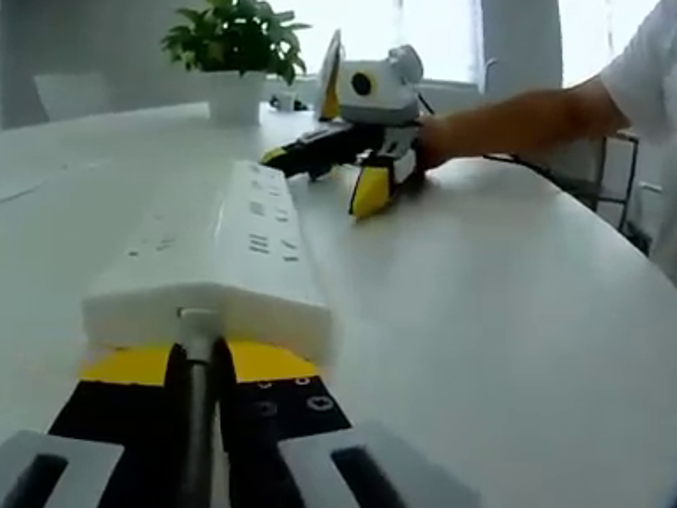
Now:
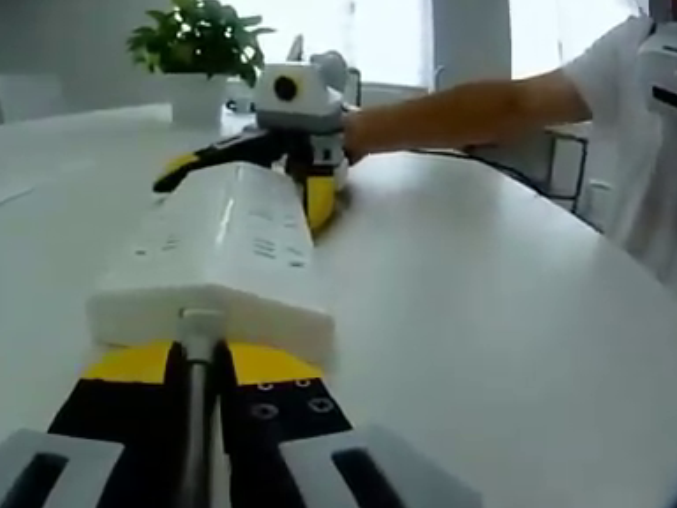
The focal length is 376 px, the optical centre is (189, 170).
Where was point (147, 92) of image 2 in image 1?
[189, 91]
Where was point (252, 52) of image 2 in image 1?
[288, 47]
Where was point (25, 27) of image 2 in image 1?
[75, 28]
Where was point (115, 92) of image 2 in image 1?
[166, 91]
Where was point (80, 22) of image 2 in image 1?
[129, 22]
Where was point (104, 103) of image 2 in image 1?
[155, 102]
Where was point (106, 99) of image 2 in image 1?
[157, 98]
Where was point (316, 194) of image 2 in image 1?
moved
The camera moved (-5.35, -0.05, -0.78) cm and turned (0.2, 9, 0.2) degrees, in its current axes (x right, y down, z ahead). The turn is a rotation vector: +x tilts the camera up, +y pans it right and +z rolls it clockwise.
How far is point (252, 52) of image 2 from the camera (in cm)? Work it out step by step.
Match in image 1: (288, 47)
Lens distortion: too large to triangulate
Depth by eye ≈ 94.0 cm
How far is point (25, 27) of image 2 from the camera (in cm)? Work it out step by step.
Match in image 1: (75, 28)
Lens distortion: too large to triangulate
Depth by eye ≈ 277.6 cm
